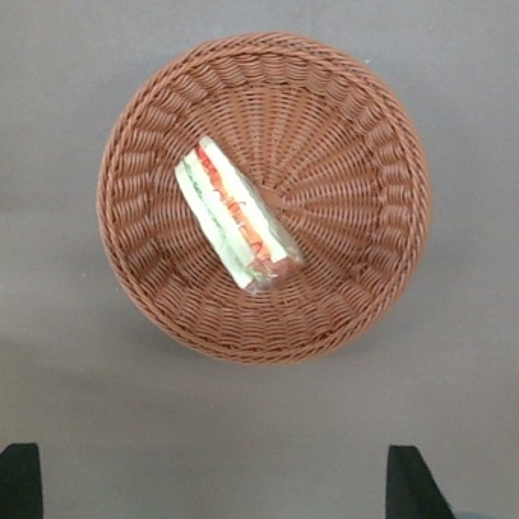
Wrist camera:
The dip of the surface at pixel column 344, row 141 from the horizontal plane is 4°.
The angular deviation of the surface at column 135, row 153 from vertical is 30°.
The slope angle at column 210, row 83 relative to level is 58°.
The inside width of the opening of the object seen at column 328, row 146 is 27.5 cm.
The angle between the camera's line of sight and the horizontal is 77°.
